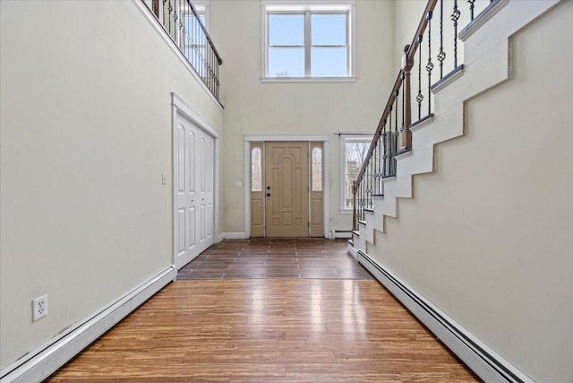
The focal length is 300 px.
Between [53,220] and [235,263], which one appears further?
[235,263]

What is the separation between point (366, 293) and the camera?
9.43 feet

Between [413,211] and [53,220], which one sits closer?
[53,220]

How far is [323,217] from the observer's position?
6.25 meters

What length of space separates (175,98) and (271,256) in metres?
2.51

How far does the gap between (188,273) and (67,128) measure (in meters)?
2.28

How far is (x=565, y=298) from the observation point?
3.78 feet

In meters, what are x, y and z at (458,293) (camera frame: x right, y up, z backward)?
(1.05, -0.62, -1.85)

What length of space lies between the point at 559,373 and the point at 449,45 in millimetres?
4300

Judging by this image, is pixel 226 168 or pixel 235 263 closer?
pixel 235 263

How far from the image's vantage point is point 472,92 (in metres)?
1.70

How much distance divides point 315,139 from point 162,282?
409 centimetres

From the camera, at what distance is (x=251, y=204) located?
6223 mm

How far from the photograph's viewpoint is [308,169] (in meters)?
6.24

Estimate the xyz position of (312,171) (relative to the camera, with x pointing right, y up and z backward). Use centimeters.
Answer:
(52, 40, -625)

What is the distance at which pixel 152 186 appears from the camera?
9.61 feet

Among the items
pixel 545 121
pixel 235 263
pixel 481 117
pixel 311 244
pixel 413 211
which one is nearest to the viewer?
pixel 545 121

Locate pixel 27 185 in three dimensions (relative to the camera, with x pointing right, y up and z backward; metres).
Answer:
(-1.27, 0.03, -1.50)

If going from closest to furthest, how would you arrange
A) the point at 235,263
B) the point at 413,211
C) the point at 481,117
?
1. the point at 481,117
2. the point at 413,211
3. the point at 235,263

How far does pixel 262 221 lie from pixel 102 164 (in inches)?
168

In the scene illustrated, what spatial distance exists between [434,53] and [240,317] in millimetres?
4623

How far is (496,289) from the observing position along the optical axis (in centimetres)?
152

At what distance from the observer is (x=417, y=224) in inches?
96.2
